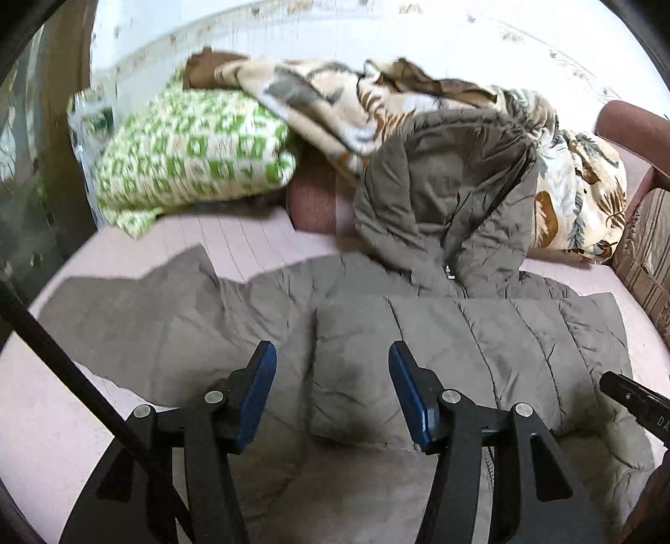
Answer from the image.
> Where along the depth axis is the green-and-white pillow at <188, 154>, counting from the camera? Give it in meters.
0.329
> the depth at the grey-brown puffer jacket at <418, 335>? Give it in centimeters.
19.5
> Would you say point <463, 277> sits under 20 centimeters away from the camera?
No
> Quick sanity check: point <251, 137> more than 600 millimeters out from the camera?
No
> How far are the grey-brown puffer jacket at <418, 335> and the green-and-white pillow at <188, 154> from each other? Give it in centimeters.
40.8
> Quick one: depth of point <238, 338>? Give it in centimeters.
20.4
